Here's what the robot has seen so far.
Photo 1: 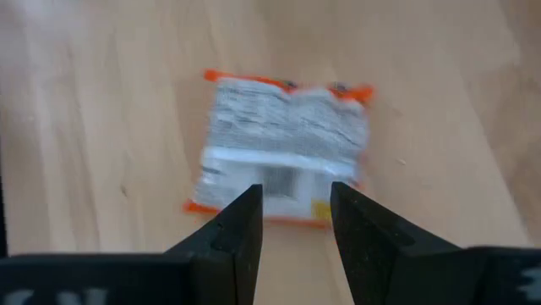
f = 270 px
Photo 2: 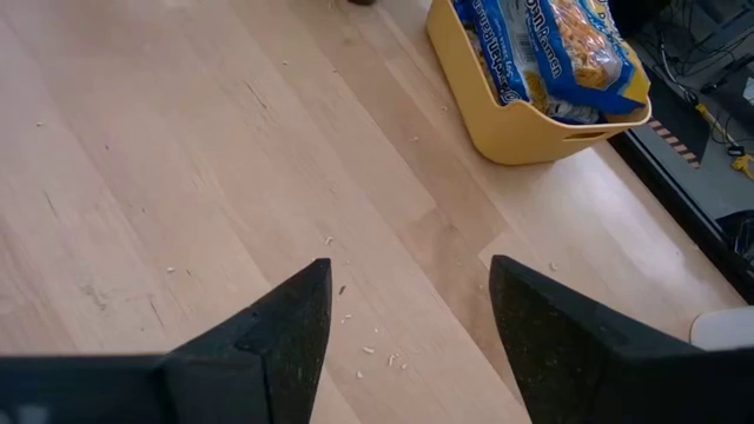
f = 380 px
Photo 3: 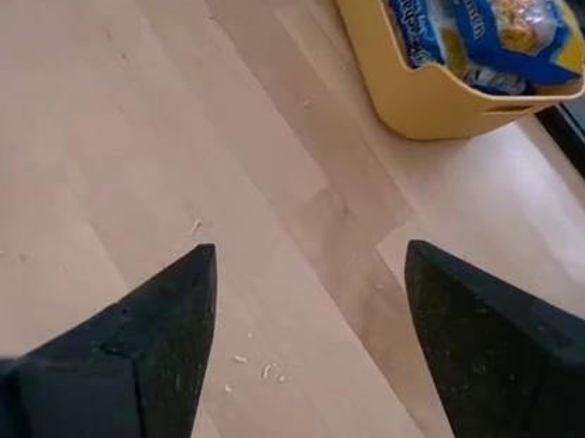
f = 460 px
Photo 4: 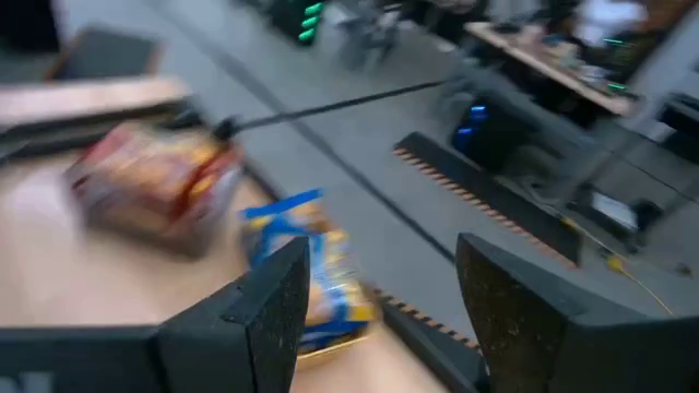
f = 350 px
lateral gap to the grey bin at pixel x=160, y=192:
25.7 cm left
